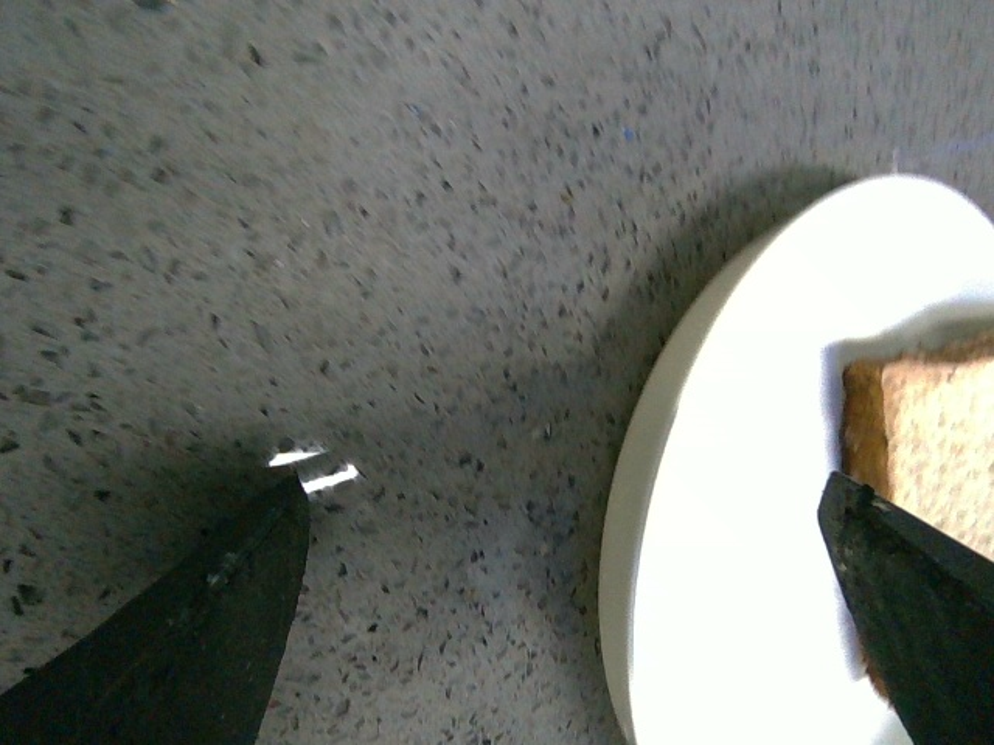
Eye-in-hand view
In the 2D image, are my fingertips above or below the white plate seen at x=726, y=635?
In the 2D image, the fingertips are above the white plate seen at x=726, y=635.

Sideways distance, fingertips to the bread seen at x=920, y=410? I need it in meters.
Maybe 0.103 meters to the right.

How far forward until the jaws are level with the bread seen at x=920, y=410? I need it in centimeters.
About 5.9 centimeters along the axis.

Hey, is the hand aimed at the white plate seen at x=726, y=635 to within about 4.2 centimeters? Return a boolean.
False

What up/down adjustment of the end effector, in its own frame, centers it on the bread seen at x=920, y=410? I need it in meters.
You'd move 0.022 meters down.

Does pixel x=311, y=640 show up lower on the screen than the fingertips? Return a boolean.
True.

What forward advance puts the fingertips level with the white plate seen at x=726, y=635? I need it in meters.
The white plate seen at x=726, y=635: 0.023 meters.

